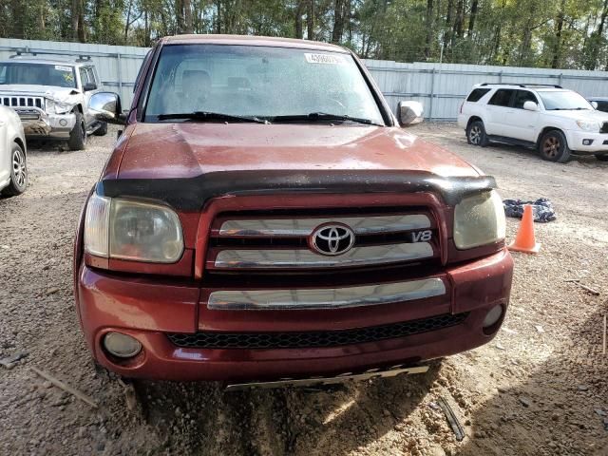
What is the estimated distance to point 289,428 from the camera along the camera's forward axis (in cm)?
228

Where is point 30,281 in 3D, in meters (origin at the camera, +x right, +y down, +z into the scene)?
(-2.08, 0.41, 3.77)

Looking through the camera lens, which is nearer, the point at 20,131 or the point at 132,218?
the point at 132,218

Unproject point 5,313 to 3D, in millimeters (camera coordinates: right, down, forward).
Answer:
(-1972, 561, 3268)

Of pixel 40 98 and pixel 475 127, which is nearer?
pixel 40 98

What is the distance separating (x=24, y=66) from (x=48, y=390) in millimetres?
9338

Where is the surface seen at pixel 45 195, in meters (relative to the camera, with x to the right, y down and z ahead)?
(-3.38, -0.43, 6.47)

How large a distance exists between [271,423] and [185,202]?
3.79 feet

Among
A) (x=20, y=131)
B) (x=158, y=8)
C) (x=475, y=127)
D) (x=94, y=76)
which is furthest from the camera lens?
(x=158, y=8)

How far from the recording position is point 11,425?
2240 mm

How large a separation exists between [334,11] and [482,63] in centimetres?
998

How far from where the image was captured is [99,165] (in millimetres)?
8570

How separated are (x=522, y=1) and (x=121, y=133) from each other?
34951 millimetres

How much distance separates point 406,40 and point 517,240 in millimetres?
28253

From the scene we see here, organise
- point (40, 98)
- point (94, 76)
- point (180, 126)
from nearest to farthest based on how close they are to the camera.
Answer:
point (180, 126)
point (40, 98)
point (94, 76)

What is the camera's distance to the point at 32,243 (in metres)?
4.64

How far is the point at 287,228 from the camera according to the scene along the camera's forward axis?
1828mm

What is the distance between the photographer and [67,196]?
6.45 m

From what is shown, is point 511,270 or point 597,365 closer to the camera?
point 511,270

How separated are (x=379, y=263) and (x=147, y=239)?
88 cm

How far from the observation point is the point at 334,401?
251cm

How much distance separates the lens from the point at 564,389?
2746 mm

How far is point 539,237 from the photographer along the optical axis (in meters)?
5.64
